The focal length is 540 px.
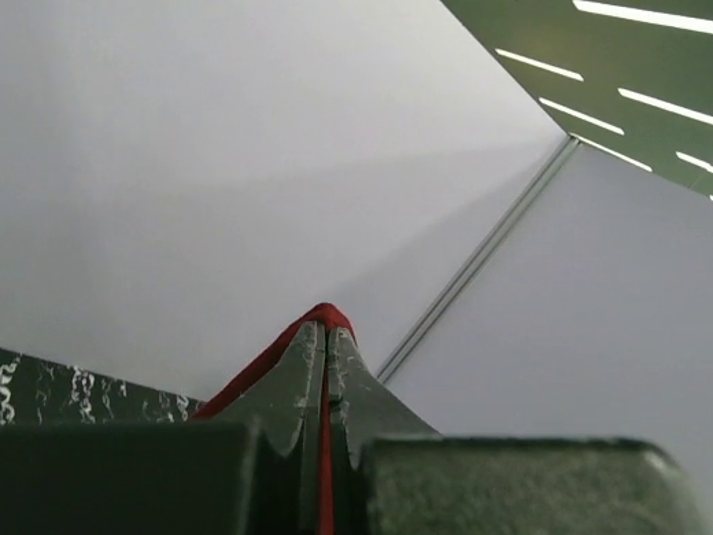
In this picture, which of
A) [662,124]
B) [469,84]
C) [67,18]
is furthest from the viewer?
[662,124]

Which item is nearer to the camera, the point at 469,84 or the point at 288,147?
the point at 288,147

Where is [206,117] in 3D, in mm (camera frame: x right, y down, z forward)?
(-242, -242, 849)

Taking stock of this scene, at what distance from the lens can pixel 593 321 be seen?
1046 mm

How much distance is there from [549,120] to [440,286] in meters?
0.434

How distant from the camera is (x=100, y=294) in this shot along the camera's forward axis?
934mm

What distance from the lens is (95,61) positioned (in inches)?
29.22

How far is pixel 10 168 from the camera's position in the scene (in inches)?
30.19

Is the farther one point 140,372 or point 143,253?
point 140,372

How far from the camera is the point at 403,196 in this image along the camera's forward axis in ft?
3.597

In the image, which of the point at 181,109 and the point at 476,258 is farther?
the point at 476,258

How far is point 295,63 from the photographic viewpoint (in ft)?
2.831

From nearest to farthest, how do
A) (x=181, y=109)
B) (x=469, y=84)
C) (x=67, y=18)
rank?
(x=67, y=18) < (x=181, y=109) < (x=469, y=84)

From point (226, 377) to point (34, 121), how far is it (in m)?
0.639

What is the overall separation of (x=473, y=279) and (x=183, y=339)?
0.667 m

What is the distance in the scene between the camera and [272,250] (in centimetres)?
103.5

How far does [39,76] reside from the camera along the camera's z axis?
722mm

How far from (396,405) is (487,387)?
111.4 cm

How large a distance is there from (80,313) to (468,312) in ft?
2.674

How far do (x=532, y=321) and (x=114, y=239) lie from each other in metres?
0.830

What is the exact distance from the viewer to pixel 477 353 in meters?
1.191

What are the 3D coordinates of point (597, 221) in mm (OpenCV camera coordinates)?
(493, -94, 1112)

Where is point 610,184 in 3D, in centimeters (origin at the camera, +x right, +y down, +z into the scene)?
(52.5, -17.1, 111.8)
